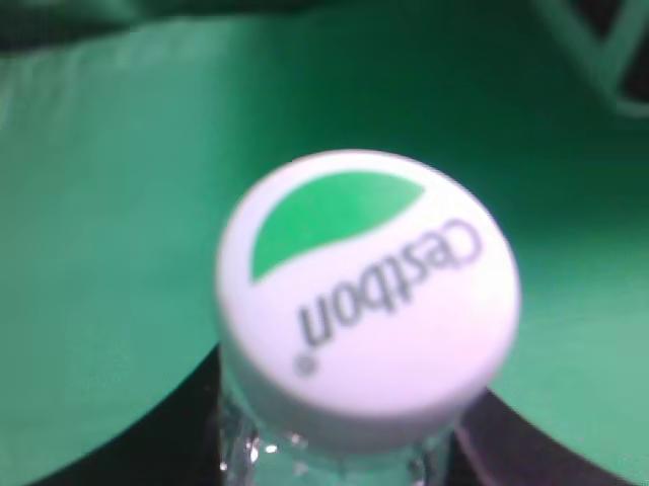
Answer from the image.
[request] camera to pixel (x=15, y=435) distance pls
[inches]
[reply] 10.7 in
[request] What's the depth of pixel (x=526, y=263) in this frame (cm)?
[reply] 31.1 cm
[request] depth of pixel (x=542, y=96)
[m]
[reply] 0.404 m
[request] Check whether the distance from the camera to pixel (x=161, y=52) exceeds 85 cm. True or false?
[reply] false
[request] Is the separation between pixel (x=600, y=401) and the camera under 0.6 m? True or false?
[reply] true
